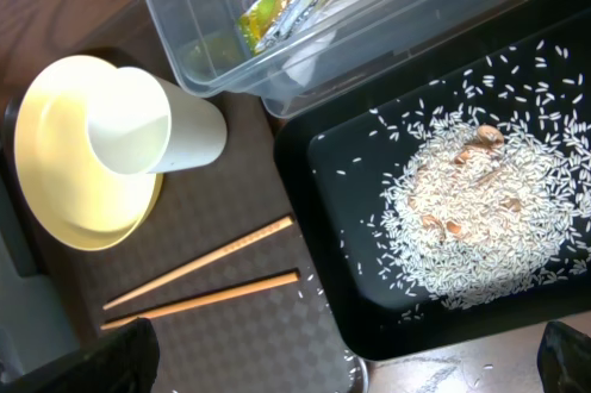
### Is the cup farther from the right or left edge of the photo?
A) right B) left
A) right

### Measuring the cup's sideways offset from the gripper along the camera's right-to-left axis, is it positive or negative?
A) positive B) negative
A) positive

